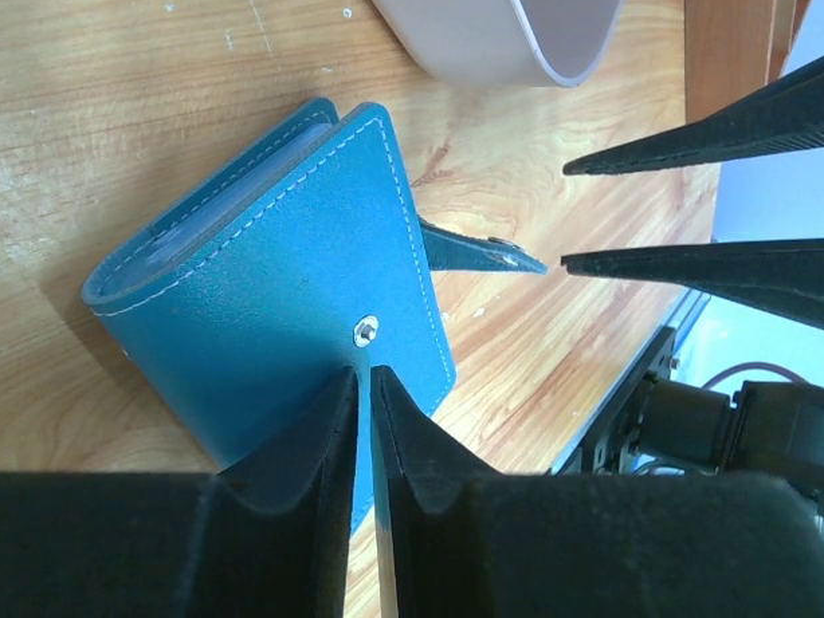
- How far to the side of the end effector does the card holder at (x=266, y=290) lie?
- left by 0.019 metres
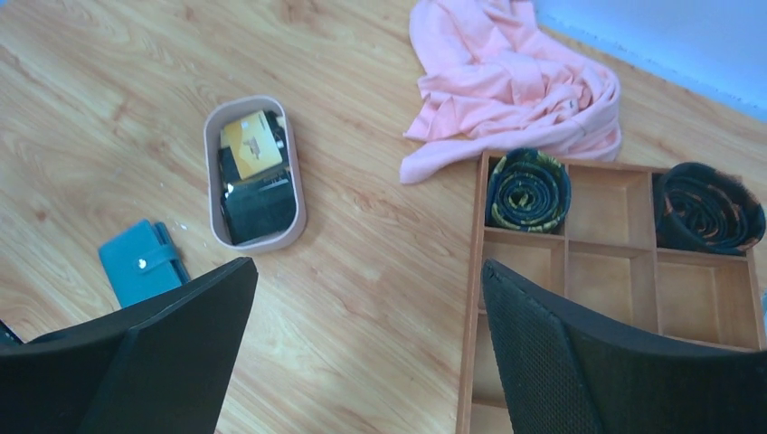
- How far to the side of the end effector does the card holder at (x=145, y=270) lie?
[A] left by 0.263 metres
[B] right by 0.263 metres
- [A]
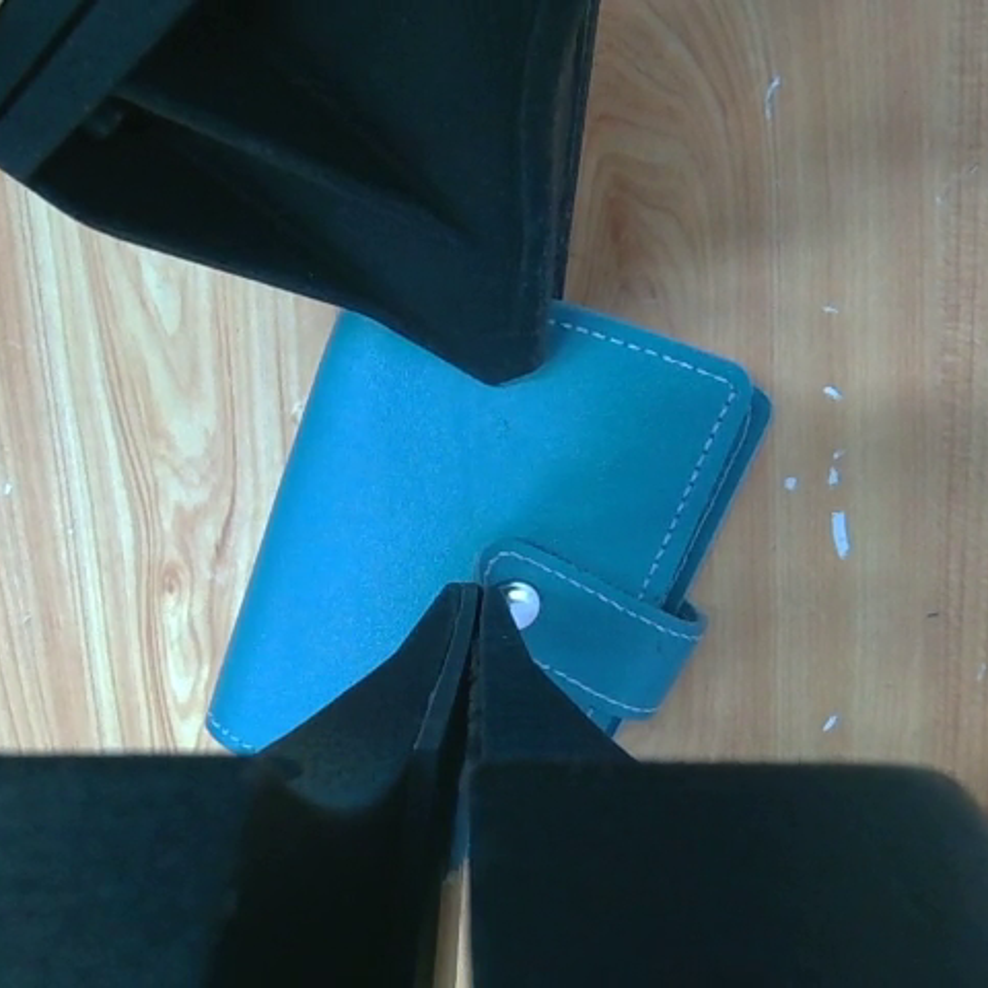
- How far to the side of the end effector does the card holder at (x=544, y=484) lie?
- right by 0.012 metres
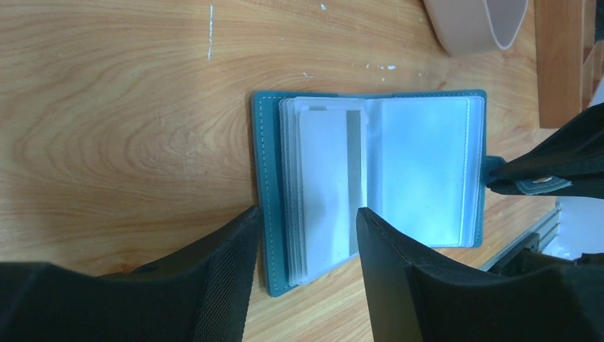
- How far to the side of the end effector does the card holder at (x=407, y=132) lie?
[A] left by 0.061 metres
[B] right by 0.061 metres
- [B]
